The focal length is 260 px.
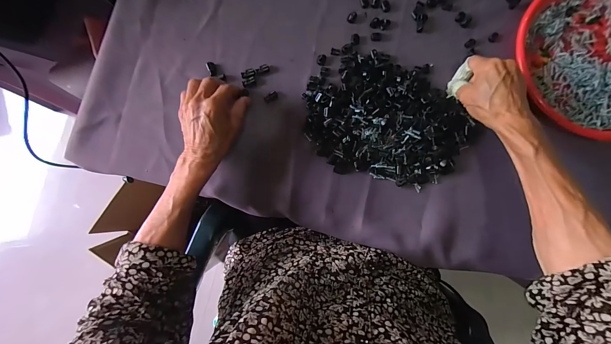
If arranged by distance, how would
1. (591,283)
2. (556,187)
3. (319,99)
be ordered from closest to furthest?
(591,283)
(556,187)
(319,99)

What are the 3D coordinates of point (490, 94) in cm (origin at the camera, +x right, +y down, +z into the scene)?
(22.2, -9.3, 31.1)

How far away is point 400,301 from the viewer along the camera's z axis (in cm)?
31.9

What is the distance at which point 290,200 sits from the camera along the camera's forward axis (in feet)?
1.213

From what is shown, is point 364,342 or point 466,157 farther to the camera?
point 466,157

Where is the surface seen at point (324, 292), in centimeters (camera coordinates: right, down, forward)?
(2.2, 13.8, 29.5)

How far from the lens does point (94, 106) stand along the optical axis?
1.252 feet

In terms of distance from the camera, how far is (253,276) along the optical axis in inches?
13.66

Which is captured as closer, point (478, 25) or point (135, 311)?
point (135, 311)

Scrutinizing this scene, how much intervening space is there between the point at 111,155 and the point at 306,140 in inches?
11.49

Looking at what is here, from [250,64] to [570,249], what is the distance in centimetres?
43.9

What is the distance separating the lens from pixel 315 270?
30.7 centimetres

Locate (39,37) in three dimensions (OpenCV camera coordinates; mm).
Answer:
(-614, -311, 597)

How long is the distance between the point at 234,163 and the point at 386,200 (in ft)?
0.755

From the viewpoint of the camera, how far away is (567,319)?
238 mm

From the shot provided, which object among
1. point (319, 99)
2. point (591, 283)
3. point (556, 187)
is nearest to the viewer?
point (591, 283)

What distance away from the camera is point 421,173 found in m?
0.370

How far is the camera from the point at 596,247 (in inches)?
9.38

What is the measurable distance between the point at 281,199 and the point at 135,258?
184mm

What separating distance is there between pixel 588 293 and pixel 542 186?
0.337 ft

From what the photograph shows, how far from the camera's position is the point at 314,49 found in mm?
399

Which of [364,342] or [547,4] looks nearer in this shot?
[364,342]

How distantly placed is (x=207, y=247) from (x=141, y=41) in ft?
1.089
